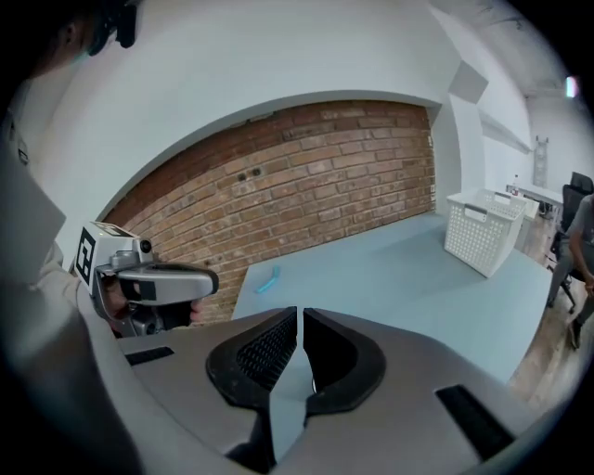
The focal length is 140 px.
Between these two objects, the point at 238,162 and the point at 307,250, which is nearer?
the point at 238,162

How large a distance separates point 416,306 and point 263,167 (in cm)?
75.4

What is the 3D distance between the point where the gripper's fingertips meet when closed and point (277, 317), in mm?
15

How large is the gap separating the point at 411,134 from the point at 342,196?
57.5 cm

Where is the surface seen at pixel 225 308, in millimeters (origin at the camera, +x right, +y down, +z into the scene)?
(-521, 494, 889)

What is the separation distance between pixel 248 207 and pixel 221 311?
801mm

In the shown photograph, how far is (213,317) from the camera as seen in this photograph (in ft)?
3.04

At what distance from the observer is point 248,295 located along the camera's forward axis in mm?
533

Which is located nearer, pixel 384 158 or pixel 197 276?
pixel 197 276

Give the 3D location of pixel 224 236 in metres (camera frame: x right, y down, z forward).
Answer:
(-0.382, -0.022, 0.684)

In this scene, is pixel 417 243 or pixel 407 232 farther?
pixel 407 232

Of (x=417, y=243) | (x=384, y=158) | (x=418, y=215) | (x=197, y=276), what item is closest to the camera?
(x=197, y=276)

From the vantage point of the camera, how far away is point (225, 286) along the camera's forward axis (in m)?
0.81

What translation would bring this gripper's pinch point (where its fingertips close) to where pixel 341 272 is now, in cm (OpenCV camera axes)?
(17.4, 7.0, 40.8)

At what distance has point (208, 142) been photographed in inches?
19.64

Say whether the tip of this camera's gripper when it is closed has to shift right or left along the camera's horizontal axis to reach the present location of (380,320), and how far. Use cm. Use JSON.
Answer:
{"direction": "right", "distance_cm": 22.5}

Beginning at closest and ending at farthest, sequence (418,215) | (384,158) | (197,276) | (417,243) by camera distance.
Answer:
1. (197,276)
2. (417,243)
3. (384,158)
4. (418,215)

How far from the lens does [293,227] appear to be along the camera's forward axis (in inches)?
27.63

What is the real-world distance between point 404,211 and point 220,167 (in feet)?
3.37

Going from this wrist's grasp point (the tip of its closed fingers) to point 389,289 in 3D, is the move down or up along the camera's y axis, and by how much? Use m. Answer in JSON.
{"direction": "down", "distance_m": 0.101}

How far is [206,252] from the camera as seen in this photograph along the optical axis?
0.71m

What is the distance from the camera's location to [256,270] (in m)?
0.69

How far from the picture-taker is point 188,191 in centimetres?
57.4

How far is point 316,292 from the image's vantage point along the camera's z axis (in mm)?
460

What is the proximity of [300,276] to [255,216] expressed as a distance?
1.170ft

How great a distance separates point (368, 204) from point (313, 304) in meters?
0.58

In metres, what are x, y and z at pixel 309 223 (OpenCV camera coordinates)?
(0.062, -0.086, 0.701)
